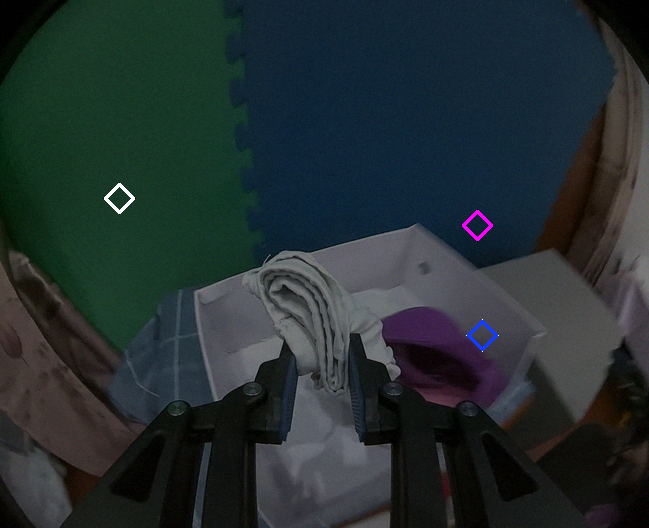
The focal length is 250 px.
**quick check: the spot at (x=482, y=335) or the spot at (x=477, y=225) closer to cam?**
The spot at (x=482, y=335)

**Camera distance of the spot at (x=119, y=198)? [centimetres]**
About 31.7 cm

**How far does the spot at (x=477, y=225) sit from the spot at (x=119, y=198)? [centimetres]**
About 79.6 cm

